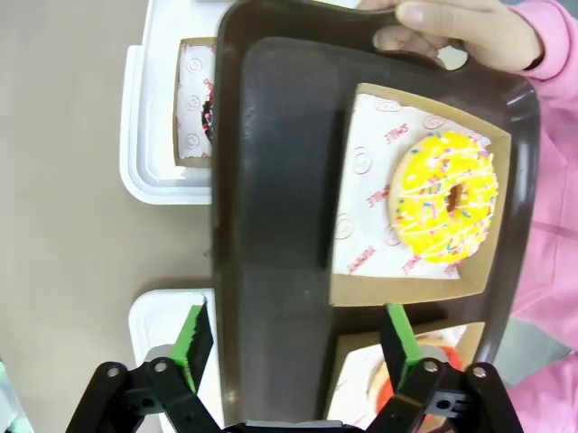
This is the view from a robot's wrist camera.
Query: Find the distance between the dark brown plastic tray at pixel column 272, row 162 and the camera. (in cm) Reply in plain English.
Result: Along the camera's viewing axis, the dark brown plastic tray at pixel column 272, row 162 is 19.2 centimetres out.
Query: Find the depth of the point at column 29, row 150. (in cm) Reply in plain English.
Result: The point at column 29, row 150 sits 30.1 centimetres from the camera.
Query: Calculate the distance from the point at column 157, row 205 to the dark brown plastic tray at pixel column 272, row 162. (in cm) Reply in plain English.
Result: Going straight from the point at column 157, row 205 to the dark brown plastic tray at pixel column 272, row 162 covers 22.8 centimetres.
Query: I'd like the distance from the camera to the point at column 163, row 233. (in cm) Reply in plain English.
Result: The depth of the point at column 163, row 233 is 37.5 centimetres.
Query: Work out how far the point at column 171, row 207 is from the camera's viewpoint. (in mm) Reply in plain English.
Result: The distance from the camera to the point at column 171, row 207 is 372 millimetres.
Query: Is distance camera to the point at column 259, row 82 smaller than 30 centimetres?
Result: Yes
